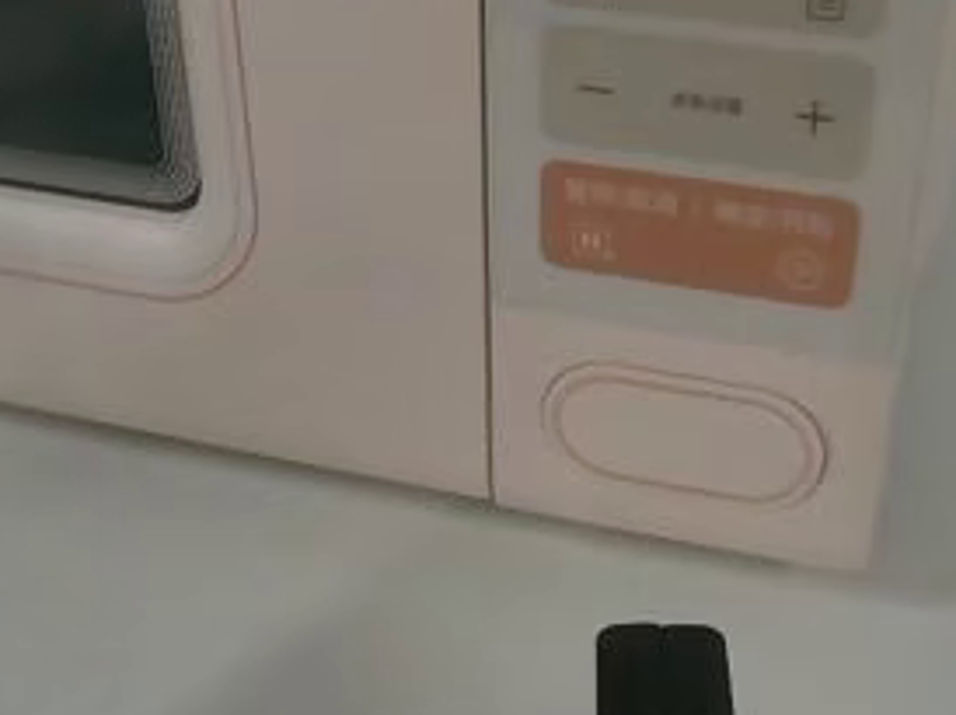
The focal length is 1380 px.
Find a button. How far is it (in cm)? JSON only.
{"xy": [636, 423], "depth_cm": 27.5}
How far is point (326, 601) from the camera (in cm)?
28.7
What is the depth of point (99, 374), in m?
0.310
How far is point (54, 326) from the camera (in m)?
0.307
